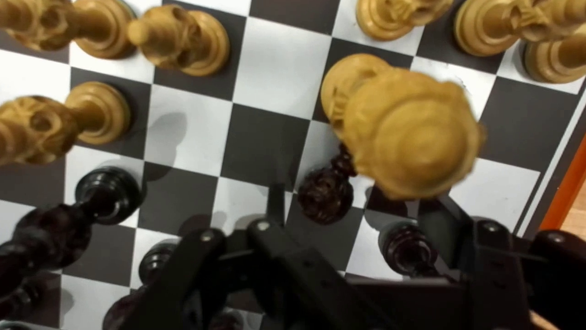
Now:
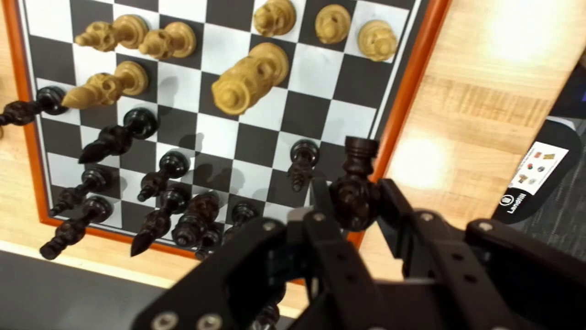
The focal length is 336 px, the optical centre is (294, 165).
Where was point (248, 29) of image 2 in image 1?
[328, 30]
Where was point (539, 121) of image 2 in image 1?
out of view
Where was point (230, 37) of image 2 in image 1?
[293, 44]
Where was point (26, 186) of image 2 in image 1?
out of view
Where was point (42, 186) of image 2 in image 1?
out of view
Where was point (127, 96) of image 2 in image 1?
[86, 146]
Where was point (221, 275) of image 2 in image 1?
on the gripper
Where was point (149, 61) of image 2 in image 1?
[135, 83]
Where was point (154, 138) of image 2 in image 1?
[132, 221]
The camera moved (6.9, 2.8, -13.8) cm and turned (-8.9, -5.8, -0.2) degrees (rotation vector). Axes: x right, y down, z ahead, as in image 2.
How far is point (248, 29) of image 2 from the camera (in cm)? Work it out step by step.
Same point in image 1: (328, 30)
Lens distortion: small
Without the rotation = (328, 30) rotated by (8.9, 5.8, 0.2) degrees = (368, -38)
Disparity in x = 368 - 248 = 120 px
Pixels from centre = 368 - 294 = 74 px
Depth = (focal length * move right - pixels from centre * move ahead) / disparity = (336 * 6.9 - 74 * (-13.8)) / 120 = (2318.4 - (-1021.2)) / 120 = 3339.6 / 120 = 27.8 cm
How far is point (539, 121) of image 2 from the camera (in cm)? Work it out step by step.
Same point in image 1: out of view, so can't triangulate
Depth ≈ 30.0 cm
